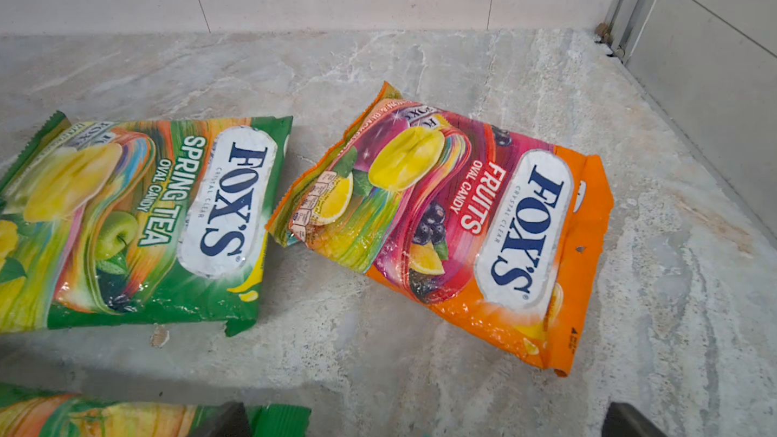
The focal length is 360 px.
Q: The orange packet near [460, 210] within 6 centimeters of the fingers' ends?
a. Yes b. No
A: b
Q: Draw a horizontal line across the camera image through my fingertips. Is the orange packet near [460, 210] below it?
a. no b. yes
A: a
